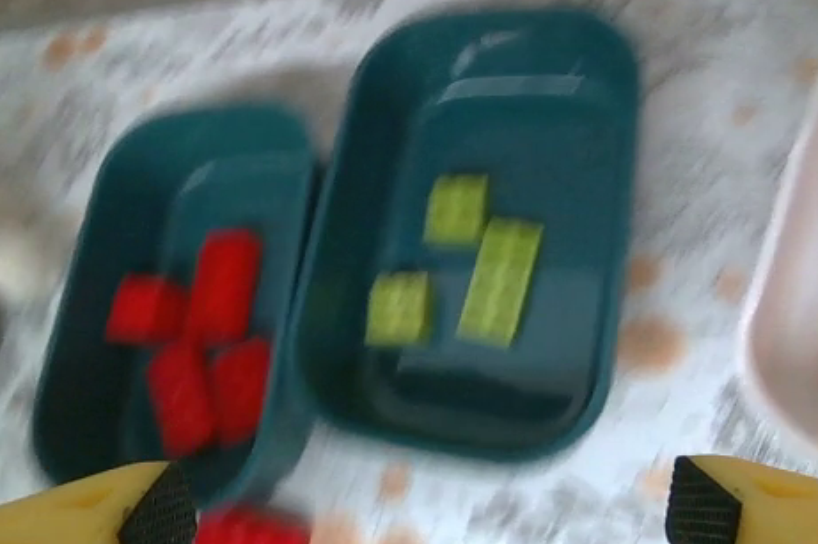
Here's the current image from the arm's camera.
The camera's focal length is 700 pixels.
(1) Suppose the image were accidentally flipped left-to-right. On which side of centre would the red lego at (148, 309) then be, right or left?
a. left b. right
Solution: b
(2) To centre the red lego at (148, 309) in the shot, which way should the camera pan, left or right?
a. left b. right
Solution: a
